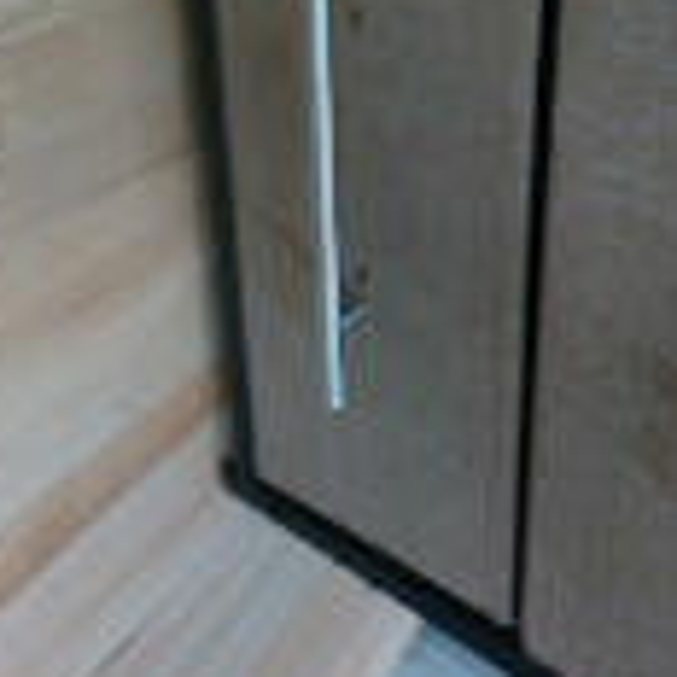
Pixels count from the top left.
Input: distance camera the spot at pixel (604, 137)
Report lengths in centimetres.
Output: ~30.8 centimetres.
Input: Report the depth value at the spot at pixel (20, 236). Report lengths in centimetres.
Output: ~38.3 centimetres.
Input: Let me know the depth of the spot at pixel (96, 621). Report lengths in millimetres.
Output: ~462 millimetres.
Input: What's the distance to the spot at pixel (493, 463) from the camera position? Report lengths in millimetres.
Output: ~384 millimetres.
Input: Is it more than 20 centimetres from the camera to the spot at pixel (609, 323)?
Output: Yes.
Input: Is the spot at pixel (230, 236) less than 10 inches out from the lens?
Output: No.
